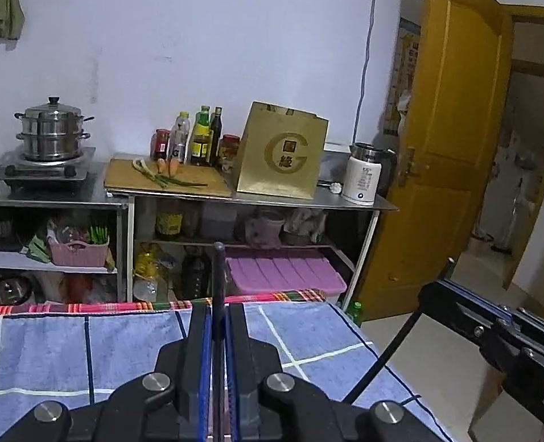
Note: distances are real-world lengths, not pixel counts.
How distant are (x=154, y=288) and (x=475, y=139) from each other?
1.81 m

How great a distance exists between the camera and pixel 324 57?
1.58m

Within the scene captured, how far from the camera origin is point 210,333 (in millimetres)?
104

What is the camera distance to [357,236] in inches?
65.53

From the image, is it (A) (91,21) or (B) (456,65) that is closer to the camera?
(A) (91,21)

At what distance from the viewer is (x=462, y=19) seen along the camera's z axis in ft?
4.31

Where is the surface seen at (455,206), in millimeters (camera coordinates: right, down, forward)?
(1055, -83, 1802)

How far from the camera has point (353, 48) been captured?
1.60 meters

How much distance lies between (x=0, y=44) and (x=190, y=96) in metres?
0.93

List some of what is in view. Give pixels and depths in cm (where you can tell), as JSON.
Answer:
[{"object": "gold paper bag", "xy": [281, 152], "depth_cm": 121.2}, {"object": "kettle", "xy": [367, 172], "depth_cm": 136.4}, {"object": "blue checked tablecloth", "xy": [25, 365], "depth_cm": 38.9}, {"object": "table stand metal shelf counters", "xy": [168, 200]}, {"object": "yellow door", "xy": [446, 143], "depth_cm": 157.9}, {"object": "thin dark chopstick", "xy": [219, 271]}]

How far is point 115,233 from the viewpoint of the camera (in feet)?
3.83

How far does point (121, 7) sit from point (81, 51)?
0.26 m

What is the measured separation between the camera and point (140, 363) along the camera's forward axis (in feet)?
1.56

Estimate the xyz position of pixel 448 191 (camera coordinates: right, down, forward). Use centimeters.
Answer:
(96.5, -15.4, 172.2)

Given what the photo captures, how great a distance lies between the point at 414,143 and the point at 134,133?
1.27 meters

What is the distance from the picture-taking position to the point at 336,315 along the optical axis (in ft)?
2.29

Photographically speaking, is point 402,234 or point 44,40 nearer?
point 44,40

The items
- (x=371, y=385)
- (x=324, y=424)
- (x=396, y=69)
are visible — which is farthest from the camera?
(x=396, y=69)
